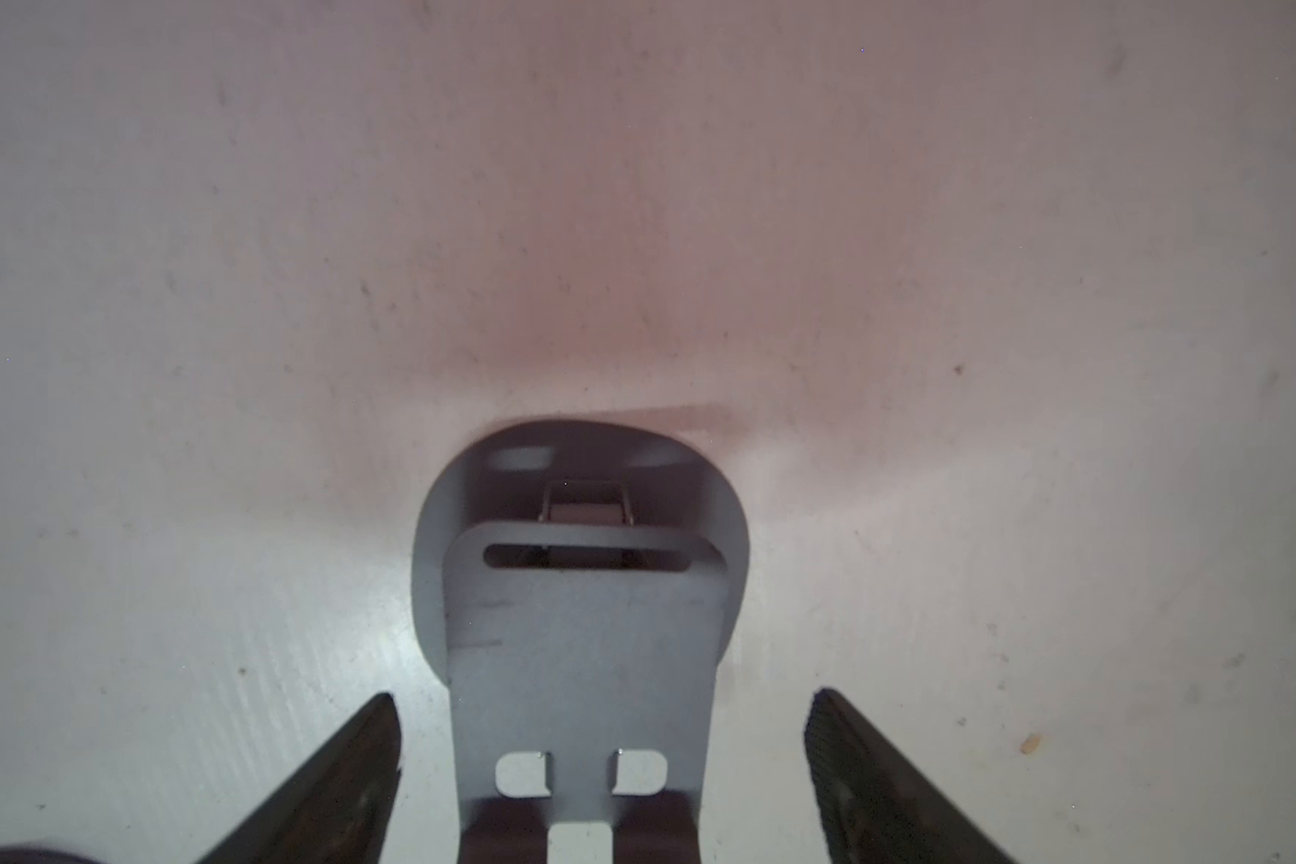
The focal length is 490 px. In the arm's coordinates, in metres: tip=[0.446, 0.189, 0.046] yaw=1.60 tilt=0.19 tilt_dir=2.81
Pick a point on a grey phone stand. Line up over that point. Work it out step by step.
Grey phone stand: at (585, 640)
Spot straight below the gripper: (609, 665)
Offset right in the image ≈ -0.006 m
Offset up in the image ≈ 0.006 m
Image right, in the arm's axes = (cos(yaw), sin(yaw)) = (cos(1.60), sin(1.60)) = (-0.029, 1.000)
Image up, in the arm's axes = (-sin(yaw), cos(yaw)) = (-1.000, -0.029)
Move = offset right × image right + offset up × image up = -0.006 × (-0.029, 1.000) + 0.006 × (-1.000, -0.029) = (-0.006, -0.006) m
Target = tip + move = (0.446, 0.189) + (-0.006, -0.006) = (0.440, 0.183) m
Length of the move = √((-0.006)² + (-0.006)²) = 0.008 m
Lined up to begin with (within 0.02 m)? 0.008 < 0.02, so yes
